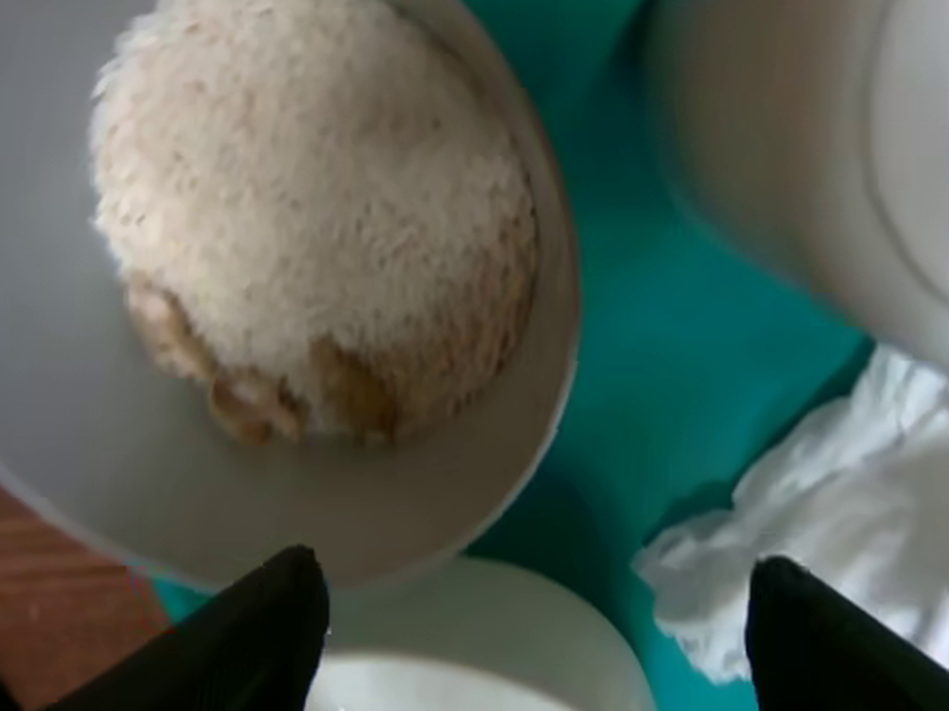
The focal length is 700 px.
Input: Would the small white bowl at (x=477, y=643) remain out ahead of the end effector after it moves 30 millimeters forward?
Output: no
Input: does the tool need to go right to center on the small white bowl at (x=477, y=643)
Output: no
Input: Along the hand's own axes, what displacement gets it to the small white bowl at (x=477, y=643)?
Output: left by 10 millimeters; down by 34 millimeters; forward by 19 millimeters
